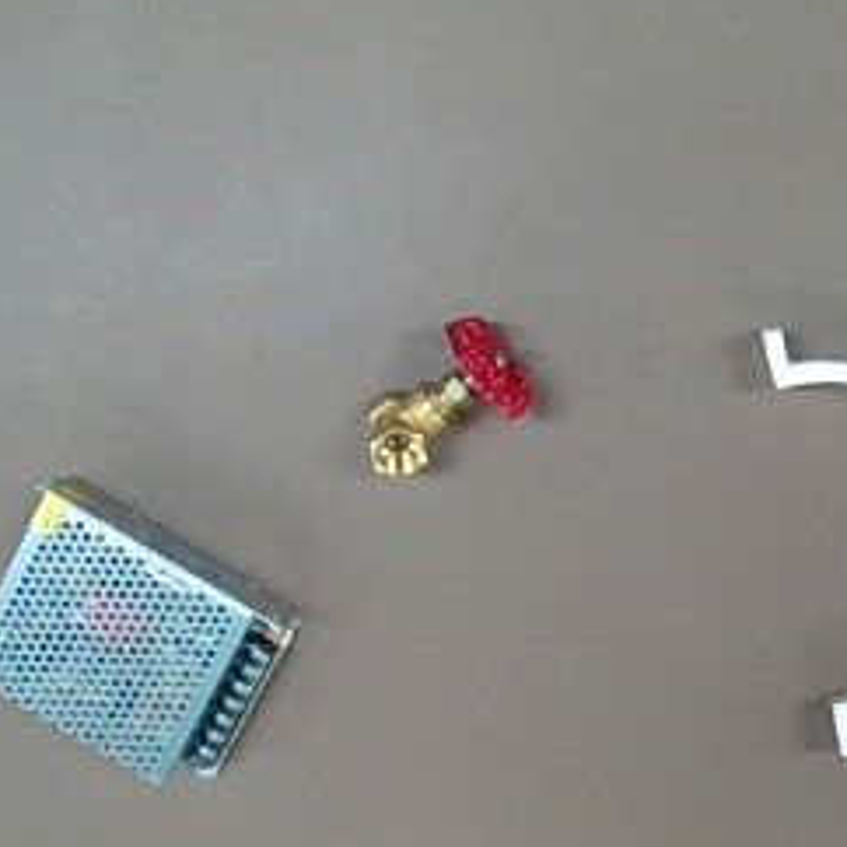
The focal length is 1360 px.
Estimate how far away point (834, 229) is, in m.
0.605
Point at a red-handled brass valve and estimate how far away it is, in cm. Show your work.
Pixel: (407, 418)
Edge pixels: (372, 429), (511, 355)
Apparent span = sqrt((511 - 372)^2 + (429 - 355)^2) = 157 px
Real span ≈ 7.1 cm
Depth = focal length * real span / apparent span = 1360 * 7.1 / 157 = 61.5 cm
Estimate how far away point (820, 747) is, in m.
0.651
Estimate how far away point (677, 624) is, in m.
0.644
